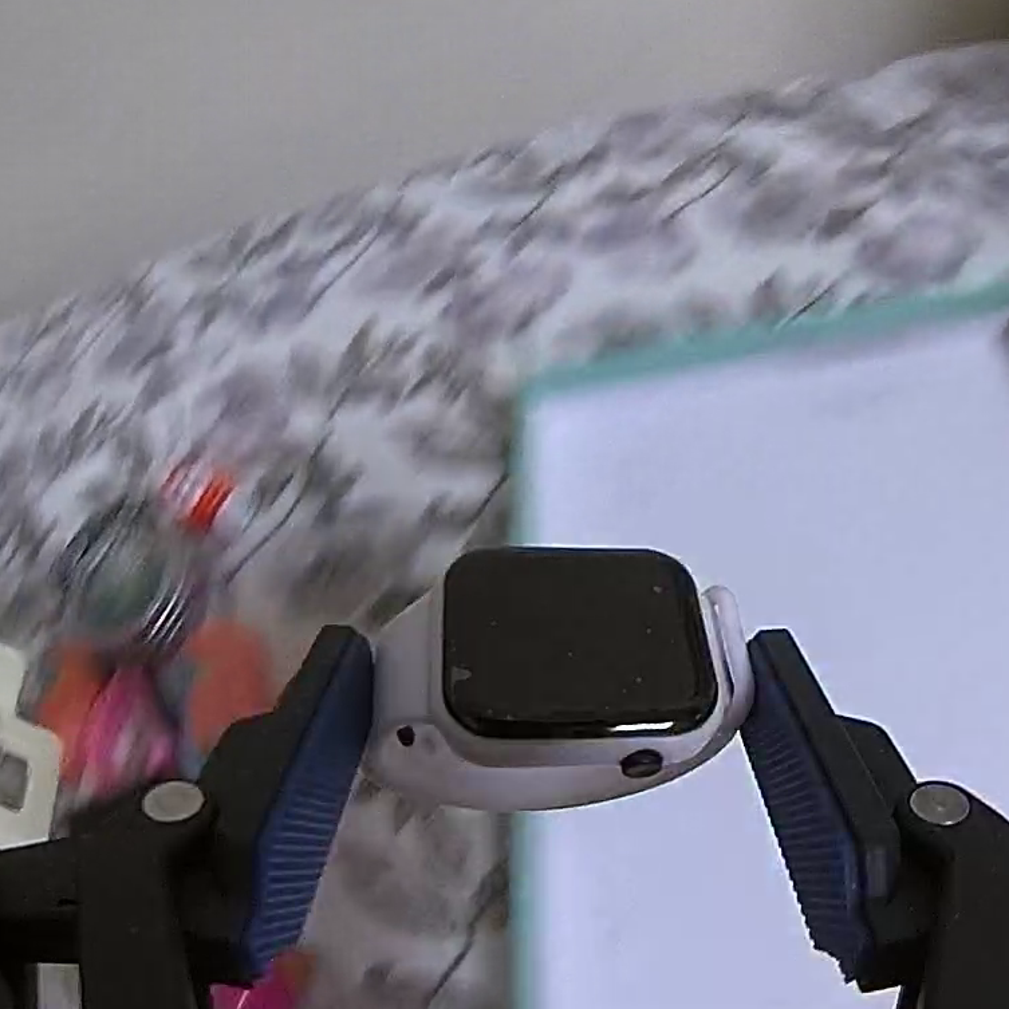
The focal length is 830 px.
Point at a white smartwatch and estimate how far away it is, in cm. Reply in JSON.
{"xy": [556, 676], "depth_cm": 10.1}
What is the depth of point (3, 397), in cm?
53.4
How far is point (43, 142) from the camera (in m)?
0.51
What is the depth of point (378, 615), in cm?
33.4
